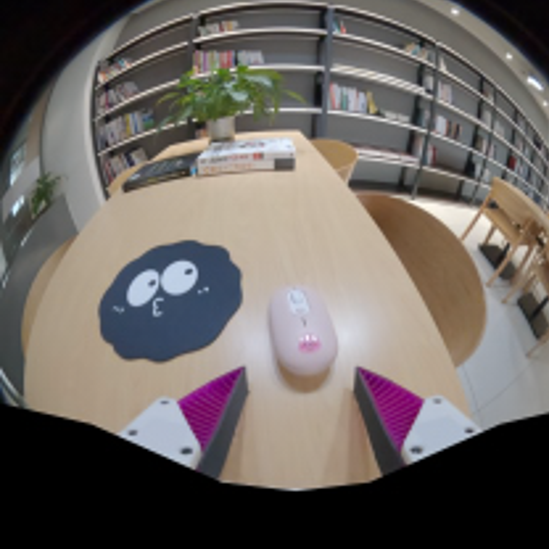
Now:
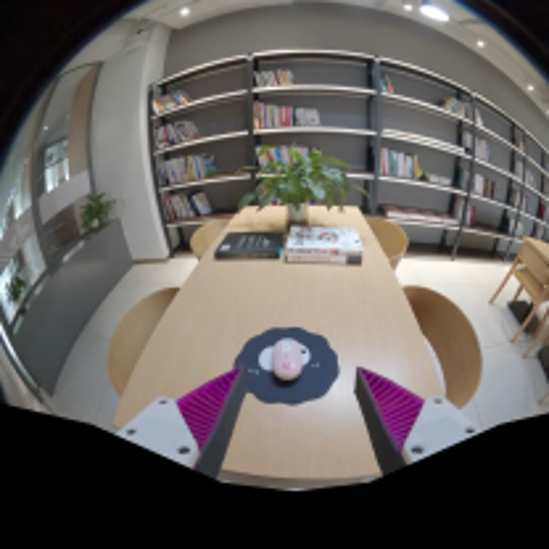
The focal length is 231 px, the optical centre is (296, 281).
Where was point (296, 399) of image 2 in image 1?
[171, 350]
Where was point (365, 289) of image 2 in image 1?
[297, 191]
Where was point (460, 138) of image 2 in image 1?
[421, 80]
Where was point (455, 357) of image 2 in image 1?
[437, 284]
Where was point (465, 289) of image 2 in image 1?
hidden
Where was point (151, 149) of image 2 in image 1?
[92, 116]
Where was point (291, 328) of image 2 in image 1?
[180, 243]
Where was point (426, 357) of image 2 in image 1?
[398, 273]
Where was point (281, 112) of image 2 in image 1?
[222, 56]
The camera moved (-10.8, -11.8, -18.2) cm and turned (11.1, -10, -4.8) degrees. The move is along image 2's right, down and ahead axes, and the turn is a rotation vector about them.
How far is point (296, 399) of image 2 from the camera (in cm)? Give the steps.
Same point in image 1: (171, 350)
Lens distortion: too large to triangulate
Estimated depth ≈ 39.7 cm
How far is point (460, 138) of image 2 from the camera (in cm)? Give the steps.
Same point in image 1: (421, 80)
Lens distortion: too large to triangulate
Estimated depth ≈ 164.3 cm
